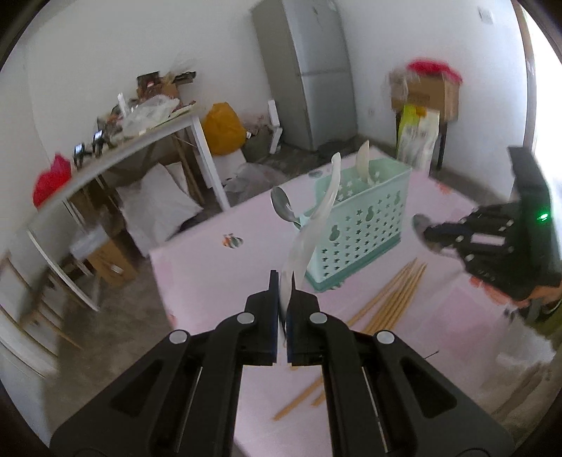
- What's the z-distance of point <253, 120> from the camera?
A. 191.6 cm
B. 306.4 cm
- A.
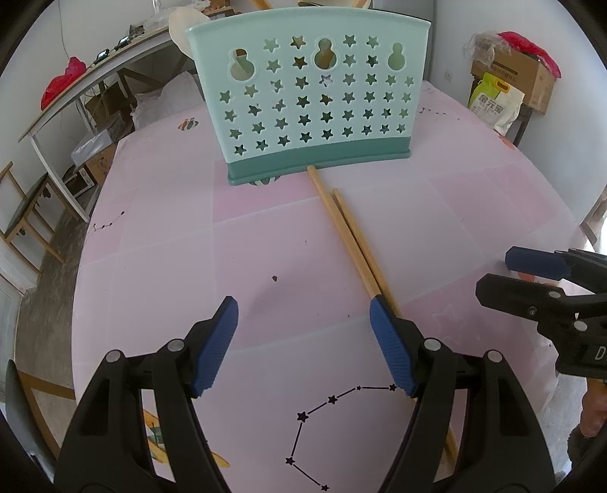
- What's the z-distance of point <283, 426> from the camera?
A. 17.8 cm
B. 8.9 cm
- B.
